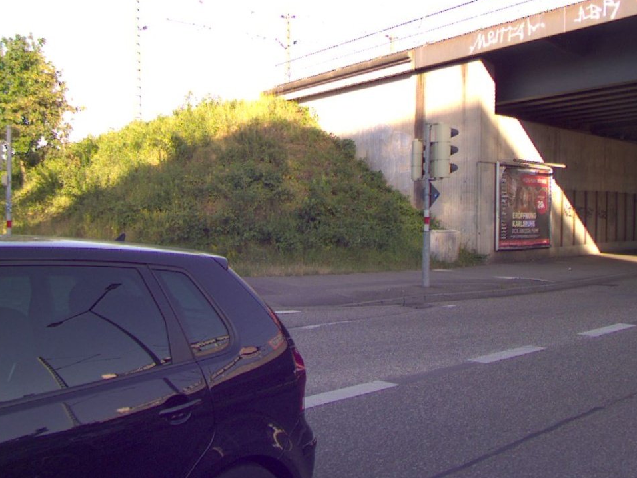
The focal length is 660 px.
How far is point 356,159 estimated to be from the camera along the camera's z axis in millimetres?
24875

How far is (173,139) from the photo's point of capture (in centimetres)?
2386

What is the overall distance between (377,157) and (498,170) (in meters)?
4.54

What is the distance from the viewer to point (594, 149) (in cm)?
2695

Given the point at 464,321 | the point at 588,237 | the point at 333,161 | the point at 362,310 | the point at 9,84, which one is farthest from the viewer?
the point at 9,84

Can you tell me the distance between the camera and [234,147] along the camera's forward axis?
77.2 feet

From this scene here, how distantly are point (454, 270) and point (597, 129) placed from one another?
15.6 m

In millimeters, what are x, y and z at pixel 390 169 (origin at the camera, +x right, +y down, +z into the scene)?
(2503, -2384, 23832)

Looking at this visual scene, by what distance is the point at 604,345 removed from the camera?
28.4 feet

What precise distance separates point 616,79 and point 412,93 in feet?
20.2

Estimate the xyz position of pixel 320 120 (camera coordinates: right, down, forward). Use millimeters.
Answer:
(18, -4590, 26594)

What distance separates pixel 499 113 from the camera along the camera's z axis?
21.6 meters

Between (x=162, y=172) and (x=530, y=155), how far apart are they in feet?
41.8

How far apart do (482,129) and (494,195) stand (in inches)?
81.7

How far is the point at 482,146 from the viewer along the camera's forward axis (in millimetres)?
20868

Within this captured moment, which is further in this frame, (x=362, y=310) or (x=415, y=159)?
(x=415, y=159)

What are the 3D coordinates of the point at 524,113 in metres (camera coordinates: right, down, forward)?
(7.67, -4.57, 25.69)

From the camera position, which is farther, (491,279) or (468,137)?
(468,137)

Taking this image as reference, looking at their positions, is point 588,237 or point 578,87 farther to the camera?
point 588,237

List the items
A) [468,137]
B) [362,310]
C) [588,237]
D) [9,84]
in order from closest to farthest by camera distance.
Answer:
1. [362,310]
2. [468,137]
3. [588,237]
4. [9,84]

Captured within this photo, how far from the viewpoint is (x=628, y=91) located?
21525 mm

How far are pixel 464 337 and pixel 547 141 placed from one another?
55.2ft

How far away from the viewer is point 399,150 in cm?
2346
